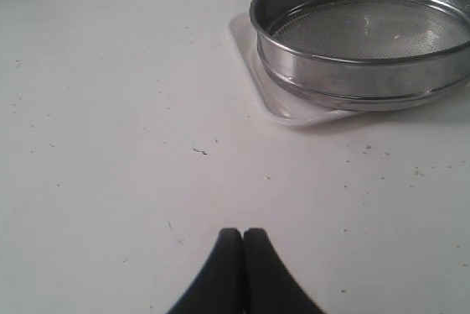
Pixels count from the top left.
### Which way to the sieve from the tool tip, left or right?
(1) right (2) left
1

### Under 10 cm from my fingertips to the white tray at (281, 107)?
(1) No (2) Yes
1

### Is the sieve beyond where the jaws end up after a 80 cm advance along their pointing direction?
(1) No (2) Yes
1

### Vertical offset of the sieve w.r.t. gripper axis, gripper frame.
(1) up by 3.1 cm (2) down by 3.1 cm
1

